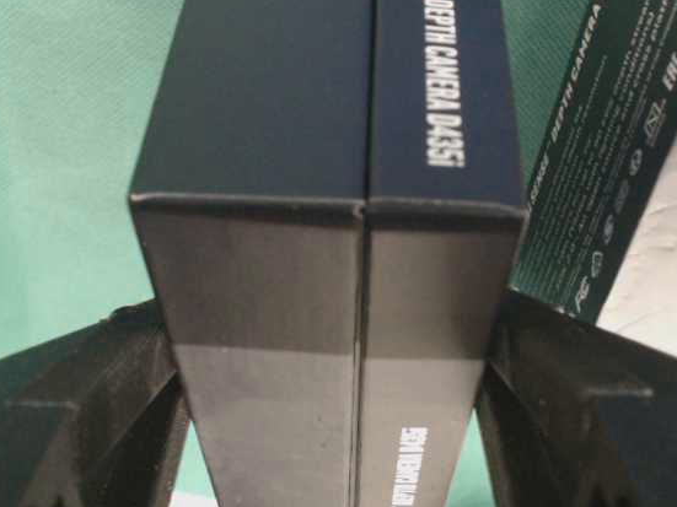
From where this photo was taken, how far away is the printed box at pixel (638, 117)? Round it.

16cm.

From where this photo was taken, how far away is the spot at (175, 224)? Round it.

10cm.

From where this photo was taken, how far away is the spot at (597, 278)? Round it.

16cm.

